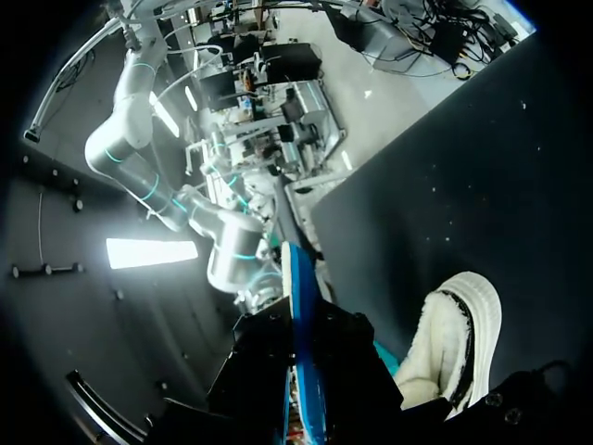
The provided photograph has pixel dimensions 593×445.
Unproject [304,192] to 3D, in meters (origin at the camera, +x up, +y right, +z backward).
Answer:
(0.249, 0.017, -1.358)

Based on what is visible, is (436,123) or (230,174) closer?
(436,123)

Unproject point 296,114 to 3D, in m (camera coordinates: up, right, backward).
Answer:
(1.085, -0.047, -1.653)

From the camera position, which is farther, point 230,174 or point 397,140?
point 230,174

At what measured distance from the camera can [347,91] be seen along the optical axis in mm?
1330

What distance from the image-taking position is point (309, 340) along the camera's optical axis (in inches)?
3.25

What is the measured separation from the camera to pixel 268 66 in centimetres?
139.8

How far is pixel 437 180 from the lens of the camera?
0.496 feet

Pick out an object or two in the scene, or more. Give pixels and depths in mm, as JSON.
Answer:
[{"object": "fleece-lined shoe", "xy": [453, 338], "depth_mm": 106}, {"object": "insole", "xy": [298, 342], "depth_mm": 81}]

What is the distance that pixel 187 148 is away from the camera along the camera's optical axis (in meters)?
1.738

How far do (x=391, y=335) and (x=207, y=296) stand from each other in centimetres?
445.9

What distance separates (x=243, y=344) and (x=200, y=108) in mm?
5899

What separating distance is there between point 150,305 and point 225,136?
2.535 meters

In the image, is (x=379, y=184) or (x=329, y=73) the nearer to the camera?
(x=379, y=184)

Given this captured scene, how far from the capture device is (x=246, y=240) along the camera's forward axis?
0.377 meters

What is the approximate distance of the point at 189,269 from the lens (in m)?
3.508

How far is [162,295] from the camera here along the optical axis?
8.026 feet

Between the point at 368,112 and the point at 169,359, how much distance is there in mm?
3884
